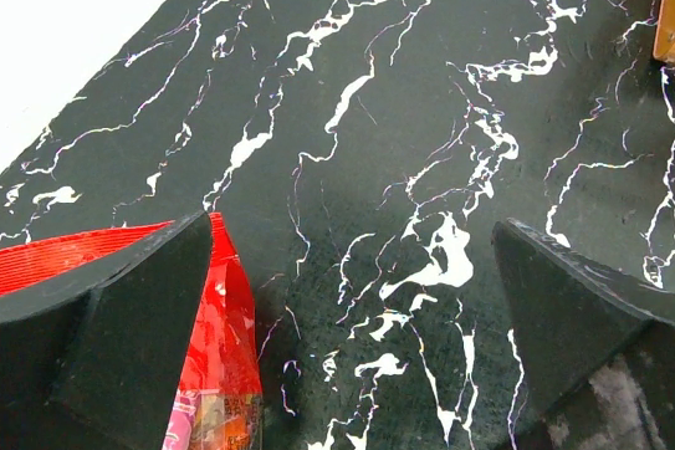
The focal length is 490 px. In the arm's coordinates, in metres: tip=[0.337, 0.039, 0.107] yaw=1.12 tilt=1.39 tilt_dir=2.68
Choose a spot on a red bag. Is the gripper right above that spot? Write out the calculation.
Red bag: at (219, 393)
Where the gripper would land: (349, 308)
Error right in the image ~ -0.044 m
Error up in the image ~ -0.042 m
Image right, in the arm's axes = (cos(yaw), sin(yaw)) = (cos(1.12), sin(1.12)) = (0.436, 0.900)
Image up, in the arm's axes = (-sin(yaw), cos(yaw)) = (-0.900, 0.436)
Move = error right * image right + error up * image up = -0.044 * (0.436, 0.900) + (-0.042) * (-0.900, 0.436) = (0.019, -0.058) m
Target = tip + move = (0.337, 0.039) + (0.019, -0.058) = (0.356, -0.019) m
Length of the move = sqrt(0.019**2 + (-0.058)**2) = 0.061 m
Lined up (within 0.02 m)? 0.061 >= 0.02, so no
